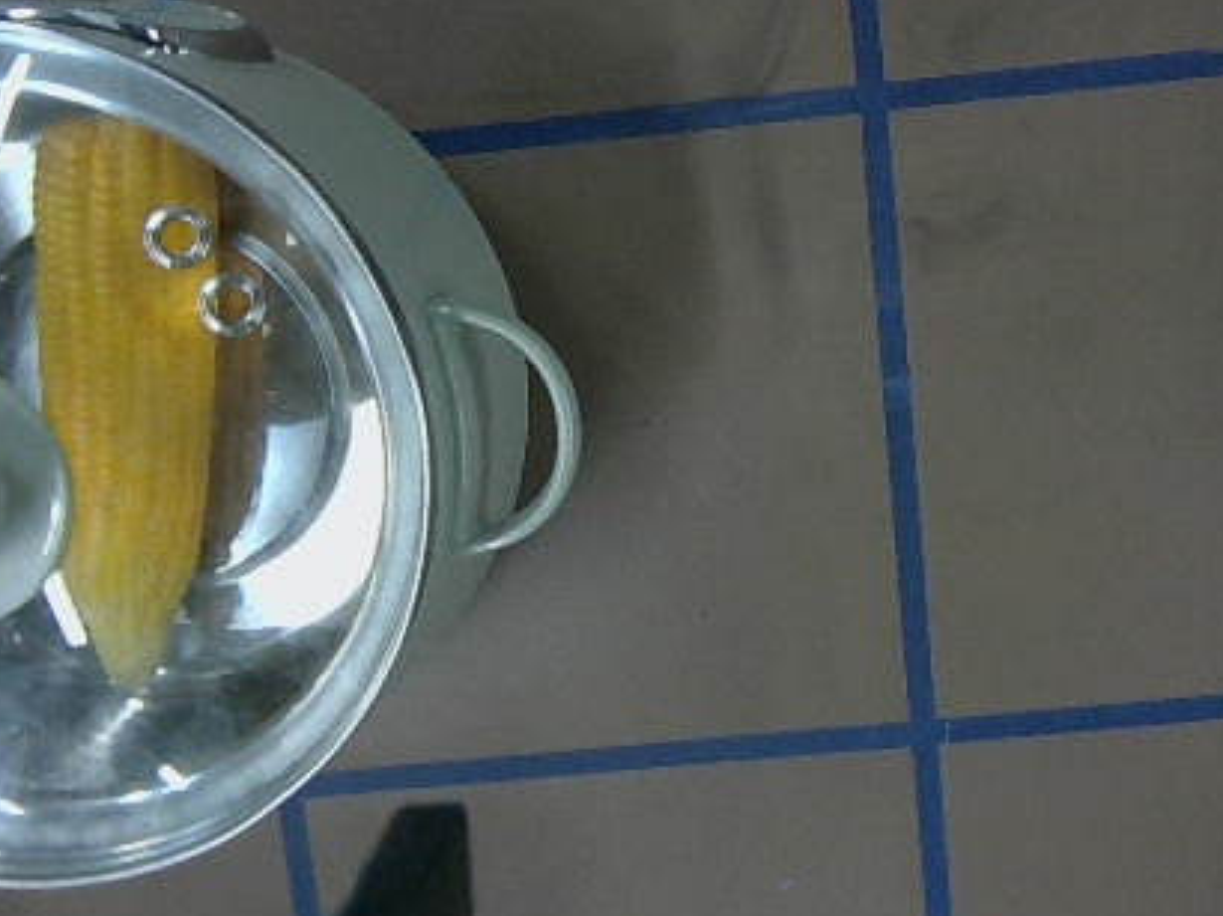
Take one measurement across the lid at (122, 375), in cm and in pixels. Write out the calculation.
Physical size ≈ 24.0 cm
Endpoints: (122, 25), (122, 872)
Apparent size = 872 − 25 = 847 px
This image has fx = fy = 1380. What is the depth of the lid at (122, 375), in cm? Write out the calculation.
Distance from the camera = focal length × physical size ÷ apparent size = 1380 × 24.0 ÷ 847 = 39.1 cm
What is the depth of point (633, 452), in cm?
50.6
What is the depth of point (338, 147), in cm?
41.1
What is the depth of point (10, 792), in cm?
40.8
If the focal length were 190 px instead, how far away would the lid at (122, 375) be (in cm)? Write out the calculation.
Distance from the camera = focal length × physical size ÷ apparent size = 190 × 24.0 ÷ 847 = 5.4 cm
